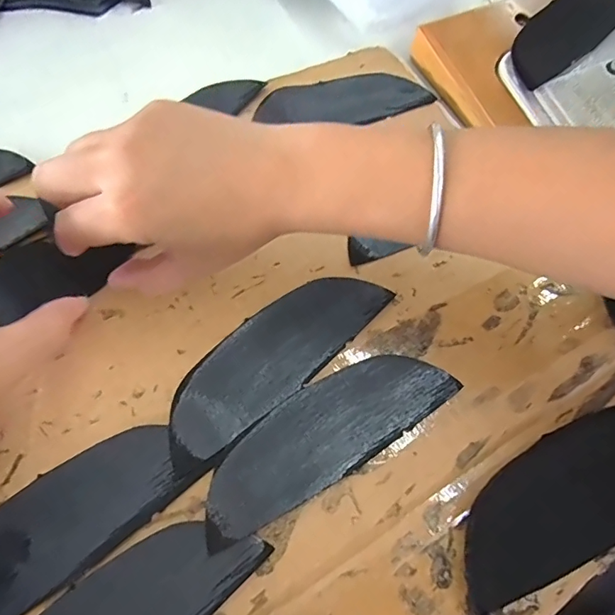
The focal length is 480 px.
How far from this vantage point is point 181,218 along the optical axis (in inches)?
8.03

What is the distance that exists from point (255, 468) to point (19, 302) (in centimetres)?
15.1

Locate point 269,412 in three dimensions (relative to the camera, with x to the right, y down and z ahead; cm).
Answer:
(-2.0, 5.4, 24.6)

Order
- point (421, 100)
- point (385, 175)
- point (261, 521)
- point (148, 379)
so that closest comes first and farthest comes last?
point (385, 175) < point (261, 521) < point (148, 379) < point (421, 100)

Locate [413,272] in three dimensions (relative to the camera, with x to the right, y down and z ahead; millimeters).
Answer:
(64, -21, 284)

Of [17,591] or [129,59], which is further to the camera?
[129,59]

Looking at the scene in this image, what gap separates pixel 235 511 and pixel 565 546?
15.1 centimetres

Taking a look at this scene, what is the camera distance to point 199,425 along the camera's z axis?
0.240 m

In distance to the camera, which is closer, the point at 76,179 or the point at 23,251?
the point at 76,179

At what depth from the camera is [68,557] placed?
21.3cm

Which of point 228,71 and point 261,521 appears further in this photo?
point 228,71

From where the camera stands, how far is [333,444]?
0.239 meters

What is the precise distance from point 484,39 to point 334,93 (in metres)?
0.123

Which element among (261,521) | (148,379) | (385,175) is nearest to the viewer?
(385,175)

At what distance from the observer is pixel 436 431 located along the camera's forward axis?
0.247 metres

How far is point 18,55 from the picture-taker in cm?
35.3

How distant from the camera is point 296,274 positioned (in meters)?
0.280

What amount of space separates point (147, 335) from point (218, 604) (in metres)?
0.134

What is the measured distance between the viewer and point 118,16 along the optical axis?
37.6 cm

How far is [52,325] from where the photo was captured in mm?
223

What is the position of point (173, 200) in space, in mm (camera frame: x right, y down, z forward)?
(-56, -45, 199)

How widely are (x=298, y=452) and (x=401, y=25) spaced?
324 mm

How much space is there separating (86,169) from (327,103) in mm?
189
